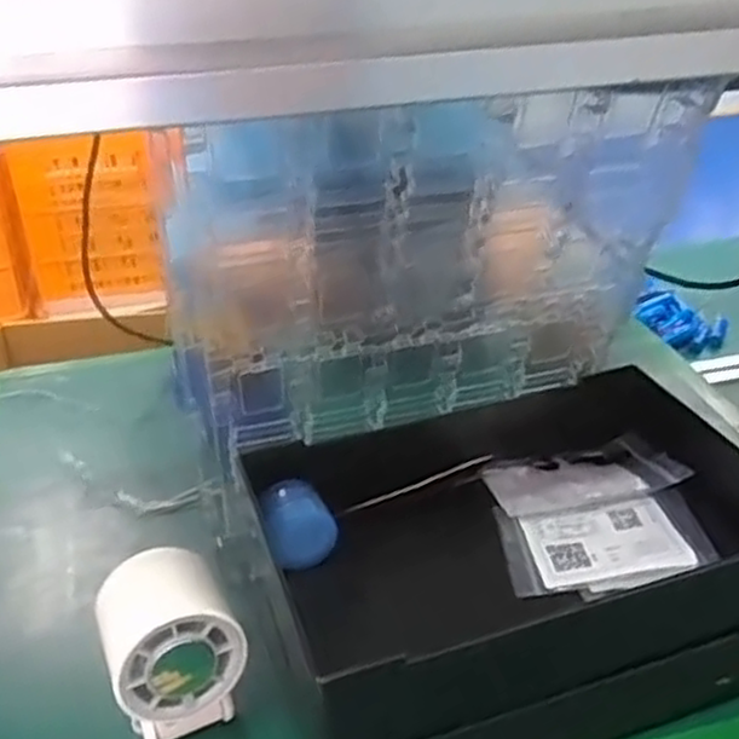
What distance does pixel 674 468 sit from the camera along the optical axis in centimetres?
49.7

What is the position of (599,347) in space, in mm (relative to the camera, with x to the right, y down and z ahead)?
(141, -14, 529)

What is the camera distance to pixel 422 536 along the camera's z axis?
1.546 ft

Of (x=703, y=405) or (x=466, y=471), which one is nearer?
(x=466, y=471)

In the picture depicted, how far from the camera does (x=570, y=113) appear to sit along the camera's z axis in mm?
381

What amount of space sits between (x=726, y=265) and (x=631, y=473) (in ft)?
3.440

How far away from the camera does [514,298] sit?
0.471m

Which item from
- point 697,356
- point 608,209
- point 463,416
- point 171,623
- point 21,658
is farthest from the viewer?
point 697,356

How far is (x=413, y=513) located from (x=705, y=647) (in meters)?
0.164

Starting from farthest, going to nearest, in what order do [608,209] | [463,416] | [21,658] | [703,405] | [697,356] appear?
[697,356] > [703,405] > [463,416] > [21,658] > [608,209]

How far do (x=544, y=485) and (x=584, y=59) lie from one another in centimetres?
70.9

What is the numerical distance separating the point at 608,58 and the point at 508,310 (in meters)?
0.684

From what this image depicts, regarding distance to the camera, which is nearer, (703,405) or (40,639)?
(40,639)

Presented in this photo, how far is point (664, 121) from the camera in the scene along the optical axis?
40.0 centimetres

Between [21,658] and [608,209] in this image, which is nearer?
[608,209]

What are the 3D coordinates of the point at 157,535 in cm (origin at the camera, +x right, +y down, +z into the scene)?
(-14.0, 10.9, 57.7)

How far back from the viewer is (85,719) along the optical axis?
46.9cm

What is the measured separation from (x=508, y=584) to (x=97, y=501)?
0.311 metres

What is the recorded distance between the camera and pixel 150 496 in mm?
616

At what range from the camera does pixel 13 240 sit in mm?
1786

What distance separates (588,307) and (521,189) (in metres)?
0.110

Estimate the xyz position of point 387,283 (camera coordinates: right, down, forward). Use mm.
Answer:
(9, -44, 436)

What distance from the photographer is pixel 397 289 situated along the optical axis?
44.3 cm
